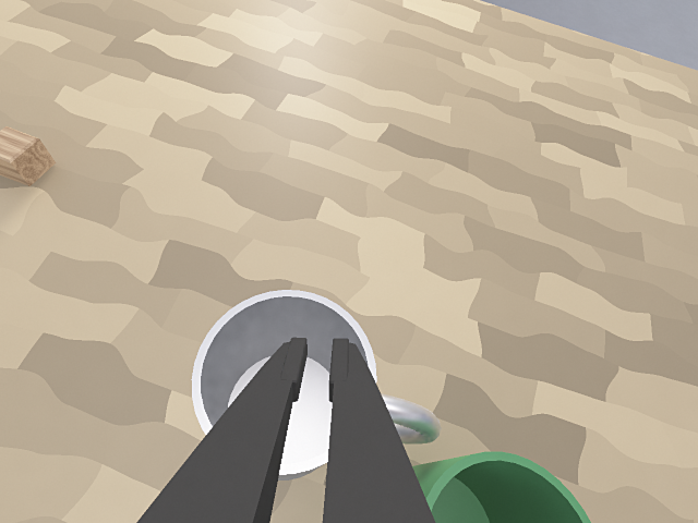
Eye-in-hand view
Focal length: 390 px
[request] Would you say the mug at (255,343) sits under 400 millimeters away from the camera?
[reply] Yes.
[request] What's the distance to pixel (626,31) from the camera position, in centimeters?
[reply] Roughly 202.3 centimeters.
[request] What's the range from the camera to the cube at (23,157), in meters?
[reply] Depth: 0.248 meters.
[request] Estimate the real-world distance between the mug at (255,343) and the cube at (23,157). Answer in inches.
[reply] I get 7.9 inches.
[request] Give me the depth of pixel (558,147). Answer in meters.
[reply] 0.366 meters or so.
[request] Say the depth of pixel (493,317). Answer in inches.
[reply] Its depth is about 10.4 inches.
